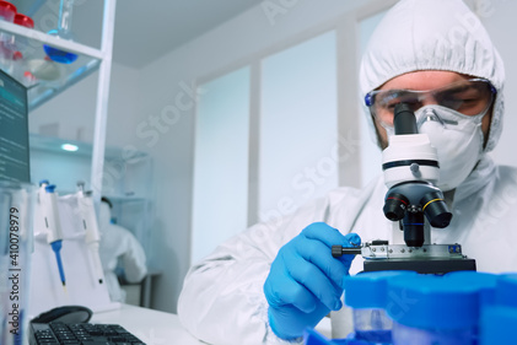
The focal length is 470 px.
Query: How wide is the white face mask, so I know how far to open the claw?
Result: 4.5 inches.
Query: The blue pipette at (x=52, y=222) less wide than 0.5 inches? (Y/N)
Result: N.
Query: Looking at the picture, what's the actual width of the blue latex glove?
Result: 3.7 inches.
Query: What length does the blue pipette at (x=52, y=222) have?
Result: 8.2 inches.
